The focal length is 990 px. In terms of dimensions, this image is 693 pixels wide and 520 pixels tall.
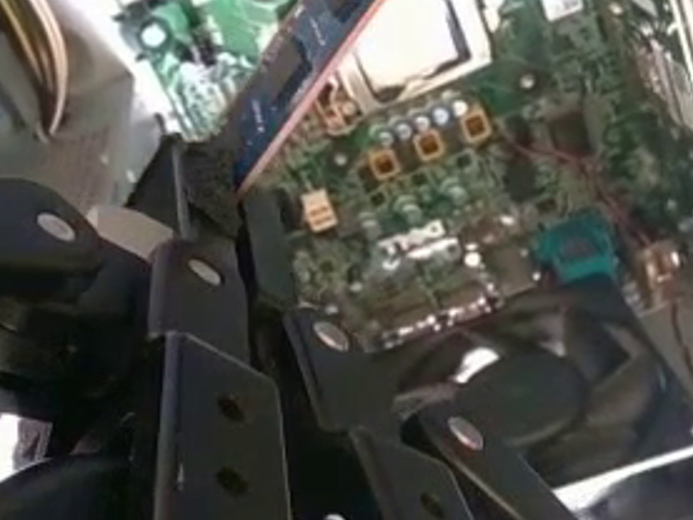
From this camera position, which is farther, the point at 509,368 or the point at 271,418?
the point at 509,368

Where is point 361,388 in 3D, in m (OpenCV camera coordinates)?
(0.001, 0.015, 0.115)

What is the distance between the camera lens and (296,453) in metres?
0.10

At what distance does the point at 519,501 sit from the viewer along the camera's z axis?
0.360 feet

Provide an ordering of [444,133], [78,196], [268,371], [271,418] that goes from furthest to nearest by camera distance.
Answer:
[444,133], [78,196], [268,371], [271,418]

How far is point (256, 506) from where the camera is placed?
0.08 meters

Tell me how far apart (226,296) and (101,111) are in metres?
0.25

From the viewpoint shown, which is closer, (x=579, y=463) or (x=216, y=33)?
(x=579, y=463)

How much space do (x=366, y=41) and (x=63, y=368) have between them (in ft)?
0.90

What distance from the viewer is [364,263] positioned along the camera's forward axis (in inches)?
16.52

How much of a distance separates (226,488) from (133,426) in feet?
0.05

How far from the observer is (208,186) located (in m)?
0.15

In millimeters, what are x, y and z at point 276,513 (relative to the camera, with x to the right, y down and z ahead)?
(-6, 21, 81)

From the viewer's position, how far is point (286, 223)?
0.40 meters

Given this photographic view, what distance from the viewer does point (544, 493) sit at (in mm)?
114

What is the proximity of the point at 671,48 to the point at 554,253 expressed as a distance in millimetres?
118

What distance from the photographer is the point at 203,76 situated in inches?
14.41

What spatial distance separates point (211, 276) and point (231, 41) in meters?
0.26

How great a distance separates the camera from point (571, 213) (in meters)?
0.42

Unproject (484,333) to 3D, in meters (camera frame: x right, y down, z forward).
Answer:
(0.049, 0.027, 0.373)

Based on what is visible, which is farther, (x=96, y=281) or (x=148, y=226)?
(x=148, y=226)

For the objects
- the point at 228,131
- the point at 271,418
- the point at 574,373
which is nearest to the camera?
the point at 271,418

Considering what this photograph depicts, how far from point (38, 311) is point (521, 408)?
0.26 meters
